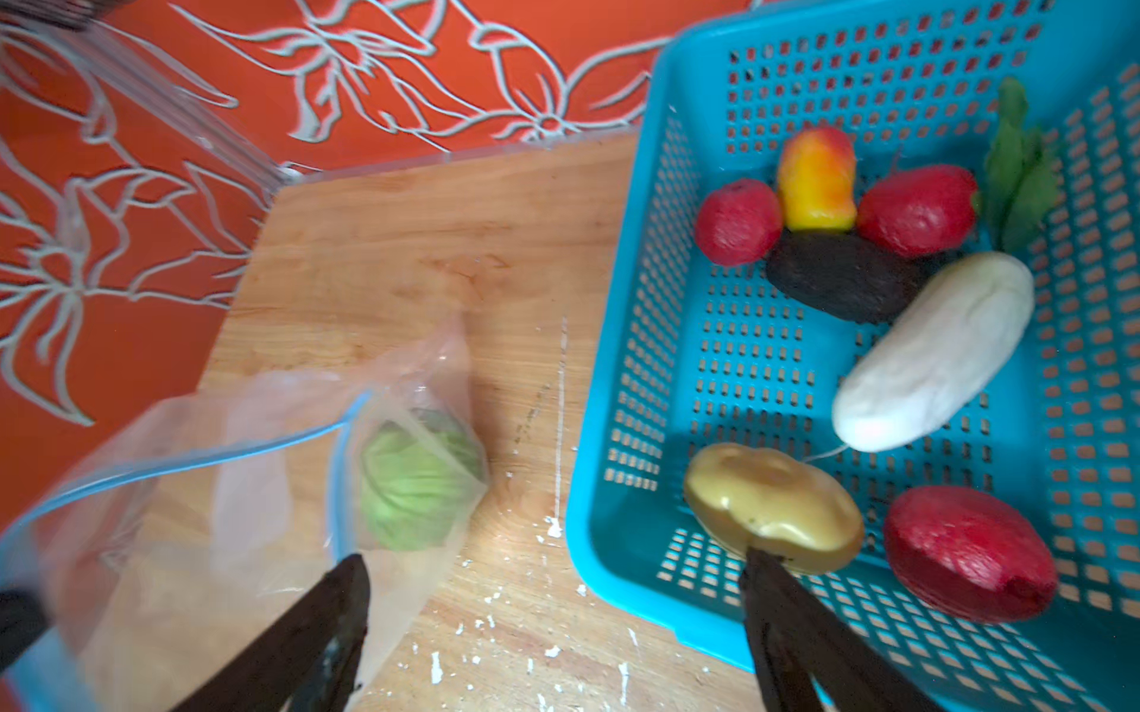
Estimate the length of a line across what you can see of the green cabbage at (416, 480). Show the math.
Actual span ≈ 8.9 cm
Edge pixels: (363, 480), (484, 480)
Apparent span = 484 - 363 = 121 px
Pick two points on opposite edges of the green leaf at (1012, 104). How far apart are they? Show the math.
Actual span ≈ 2.7 cm
Edge pixels: (1012, 125), (1013, 77)
Apparent span = √((1013 - 1012)² + (125 - 77)²) = 48 px
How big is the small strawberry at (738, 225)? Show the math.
Actual span ≈ 5.5 cm
Edge pixels: (721, 187), (755, 260)
Apparent span = √((755 - 721)² + (260 - 187)²) = 81 px
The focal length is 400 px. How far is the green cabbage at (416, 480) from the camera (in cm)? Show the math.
Distance = focal length × actual span / apparent span = 400 × 8.9 / 121 = 29.4 cm
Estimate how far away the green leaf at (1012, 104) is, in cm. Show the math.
Distance = focal length × actual span / apparent span = 400 × 2.7 / 48 = 22.5 cm
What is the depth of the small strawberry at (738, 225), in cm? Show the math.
Distance = focal length × actual span / apparent span = 400 × 5.5 / 81 = 27.2 cm
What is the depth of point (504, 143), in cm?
50.6
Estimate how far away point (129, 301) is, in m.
0.537
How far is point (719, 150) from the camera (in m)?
0.342
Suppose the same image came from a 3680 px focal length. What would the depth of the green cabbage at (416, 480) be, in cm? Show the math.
Distance = focal length × actual span / apparent span = 3680 × 8.9 / 121 = 270.7 cm
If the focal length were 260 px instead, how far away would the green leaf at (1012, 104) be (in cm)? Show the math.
Distance = focal length × actual span / apparent span = 260 × 2.7 / 48 = 14.6 cm
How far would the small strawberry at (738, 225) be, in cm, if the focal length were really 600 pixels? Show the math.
Distance = focal length × actual span / apparent span = 600 × 5.5 / 81 = 40.7 cm
